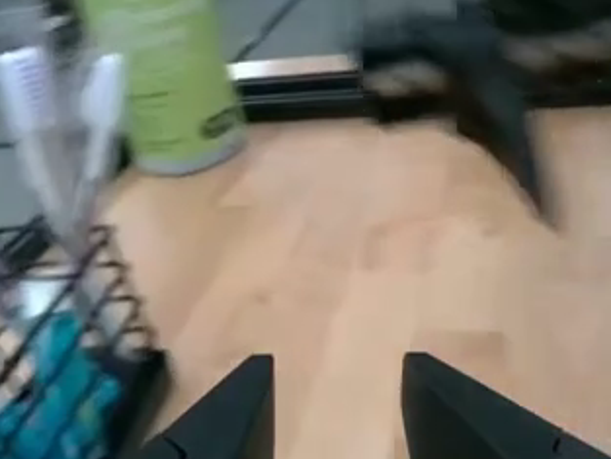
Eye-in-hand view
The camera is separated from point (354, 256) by 16.6 inches.
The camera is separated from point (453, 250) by 16.1 inches.
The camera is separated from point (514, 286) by 14.6 inches.
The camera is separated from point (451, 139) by 21.0 inches.
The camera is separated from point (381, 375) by 12.9 inches.
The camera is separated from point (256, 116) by 25.0 inches.
